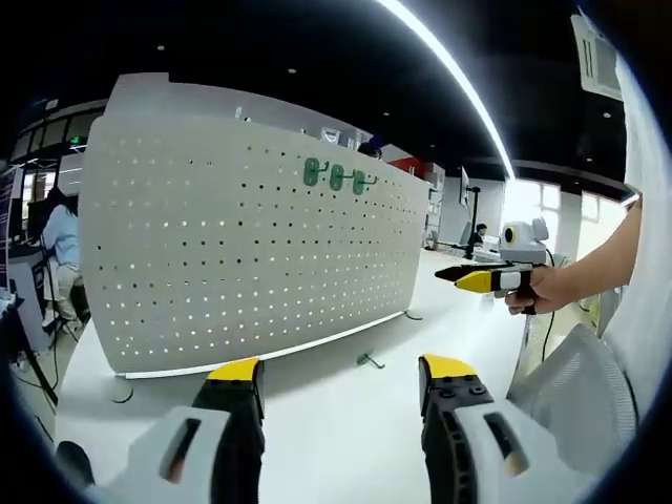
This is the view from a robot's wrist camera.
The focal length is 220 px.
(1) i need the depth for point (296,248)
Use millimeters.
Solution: Point (296,248) sits about 341 millimeters away.
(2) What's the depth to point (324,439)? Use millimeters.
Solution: The depth is 203 millimeters.
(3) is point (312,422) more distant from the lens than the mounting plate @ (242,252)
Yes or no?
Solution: no
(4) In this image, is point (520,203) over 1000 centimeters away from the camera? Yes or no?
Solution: no
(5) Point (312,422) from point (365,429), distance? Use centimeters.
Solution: The distance is about 7.0 centimeters.
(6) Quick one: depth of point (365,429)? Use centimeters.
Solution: Roughly 22.3 centimeters.
